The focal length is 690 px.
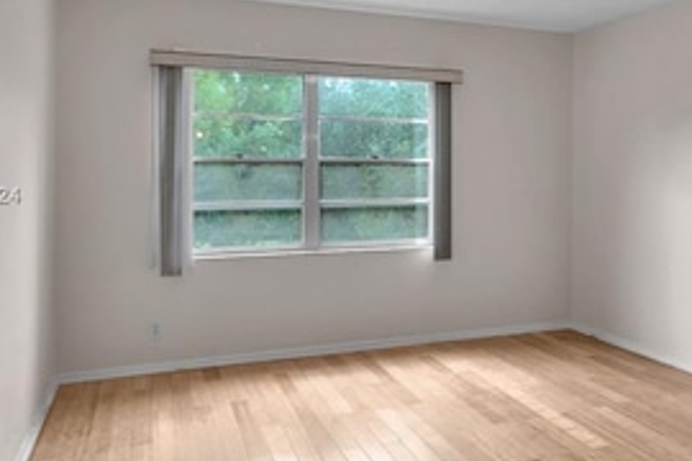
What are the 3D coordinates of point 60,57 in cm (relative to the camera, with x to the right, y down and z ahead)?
(-170, -110, 486)

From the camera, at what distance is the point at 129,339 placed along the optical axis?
5.08m

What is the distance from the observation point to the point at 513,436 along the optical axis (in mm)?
3482

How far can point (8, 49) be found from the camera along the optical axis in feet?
10.5

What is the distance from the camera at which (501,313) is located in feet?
18.6

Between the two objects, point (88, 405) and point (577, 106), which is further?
point (577, 106)

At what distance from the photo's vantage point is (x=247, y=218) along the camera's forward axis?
5.23m

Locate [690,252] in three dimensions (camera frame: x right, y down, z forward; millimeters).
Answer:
(2347, 156, 4325)

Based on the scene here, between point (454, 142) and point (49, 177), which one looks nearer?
point (49, 177)

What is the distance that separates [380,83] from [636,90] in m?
1.97

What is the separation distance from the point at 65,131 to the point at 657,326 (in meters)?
4.18

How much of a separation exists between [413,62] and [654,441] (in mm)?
3302

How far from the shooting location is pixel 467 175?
5.52 m

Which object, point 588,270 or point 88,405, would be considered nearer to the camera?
point 88,405

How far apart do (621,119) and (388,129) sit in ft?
5.99

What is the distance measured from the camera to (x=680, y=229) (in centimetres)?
441

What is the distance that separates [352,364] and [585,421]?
1848mm

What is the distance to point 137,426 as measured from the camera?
409 centimetres

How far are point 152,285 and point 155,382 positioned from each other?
0.64m

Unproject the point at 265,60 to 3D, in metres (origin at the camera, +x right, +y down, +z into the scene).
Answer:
(-0.50, -1.20, 5.04)

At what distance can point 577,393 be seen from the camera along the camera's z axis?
4.08 meters
